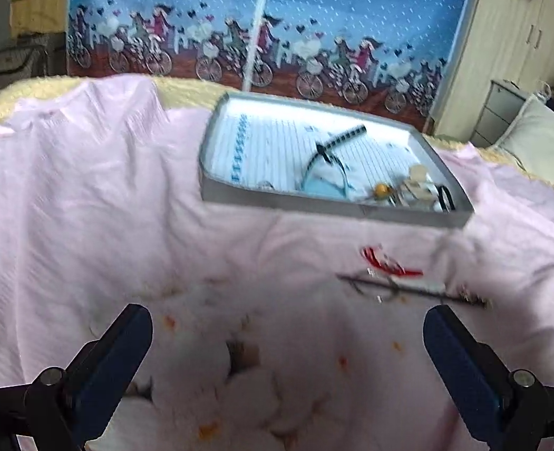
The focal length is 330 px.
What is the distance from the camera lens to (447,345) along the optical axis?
0.09 m

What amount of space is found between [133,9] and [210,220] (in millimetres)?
1035

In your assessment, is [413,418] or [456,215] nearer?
[413,418]

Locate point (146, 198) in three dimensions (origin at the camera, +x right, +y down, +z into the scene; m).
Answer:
(-0.126, -0.025, 0.294)

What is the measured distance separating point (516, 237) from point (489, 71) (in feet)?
3.69

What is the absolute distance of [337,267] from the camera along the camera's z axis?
0.986 ft

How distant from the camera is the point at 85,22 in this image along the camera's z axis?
88.3 centimetres

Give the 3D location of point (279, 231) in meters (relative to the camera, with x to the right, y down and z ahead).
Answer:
(0.002, 0.006, 0.328)

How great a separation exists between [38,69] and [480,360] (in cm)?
146.9

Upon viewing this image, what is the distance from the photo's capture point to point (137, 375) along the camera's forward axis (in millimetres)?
142

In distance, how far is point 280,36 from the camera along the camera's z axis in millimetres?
966

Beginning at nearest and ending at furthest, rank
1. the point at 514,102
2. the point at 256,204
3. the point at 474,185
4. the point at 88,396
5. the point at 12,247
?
1. the point at 88,396
2. the point at 12,247
3. the point at 256,204
4. the point at 474,185
5. the point at 514,102

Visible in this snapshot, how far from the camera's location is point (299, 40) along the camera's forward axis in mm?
975

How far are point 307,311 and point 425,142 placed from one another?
16.77 inches

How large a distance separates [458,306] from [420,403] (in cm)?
13.7

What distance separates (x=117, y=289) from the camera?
0.20 metres

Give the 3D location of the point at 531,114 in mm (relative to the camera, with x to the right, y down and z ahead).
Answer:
(855, -364, 789)

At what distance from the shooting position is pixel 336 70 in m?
1.05

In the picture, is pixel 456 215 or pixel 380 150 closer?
pixel 456 215

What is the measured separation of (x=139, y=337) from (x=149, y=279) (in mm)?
140

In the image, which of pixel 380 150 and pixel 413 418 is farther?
pixel 380 150

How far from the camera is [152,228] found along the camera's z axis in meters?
0.27

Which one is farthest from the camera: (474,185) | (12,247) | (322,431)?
(474,185)
